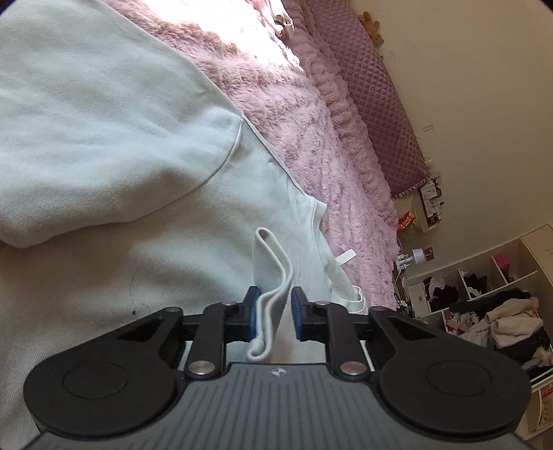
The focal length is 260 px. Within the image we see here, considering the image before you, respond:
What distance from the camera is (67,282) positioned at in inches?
2.93

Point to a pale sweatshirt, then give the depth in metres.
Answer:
[121, 173], 0.097 metres

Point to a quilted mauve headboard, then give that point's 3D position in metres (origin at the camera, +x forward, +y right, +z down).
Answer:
(380,104), at (1.549, 0.720, -0.881)

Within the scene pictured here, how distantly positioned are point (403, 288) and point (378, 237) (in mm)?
562

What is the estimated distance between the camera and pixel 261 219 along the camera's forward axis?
0.22 m

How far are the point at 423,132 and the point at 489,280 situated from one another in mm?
1919

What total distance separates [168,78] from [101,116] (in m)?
0.08

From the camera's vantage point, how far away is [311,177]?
1.395 ft

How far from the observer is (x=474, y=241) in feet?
7.05

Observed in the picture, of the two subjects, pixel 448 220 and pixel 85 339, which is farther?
pixel 448 220

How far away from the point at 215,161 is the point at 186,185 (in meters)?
0.04

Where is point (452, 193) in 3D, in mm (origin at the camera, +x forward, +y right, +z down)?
(1969, 1616, -346)

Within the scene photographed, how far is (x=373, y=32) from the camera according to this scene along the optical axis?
141.1 centimetres

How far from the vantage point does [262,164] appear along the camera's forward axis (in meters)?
0.26

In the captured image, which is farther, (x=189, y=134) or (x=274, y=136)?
(x=274, y=136)

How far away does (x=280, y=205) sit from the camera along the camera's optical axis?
0.898 ft

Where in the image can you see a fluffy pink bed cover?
(311, 121)

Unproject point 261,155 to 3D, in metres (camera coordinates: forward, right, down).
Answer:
(0.265, -0.017, -0.079)

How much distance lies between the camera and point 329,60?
137.0 cm

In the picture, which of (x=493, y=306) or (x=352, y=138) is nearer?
(x=352, y=138)
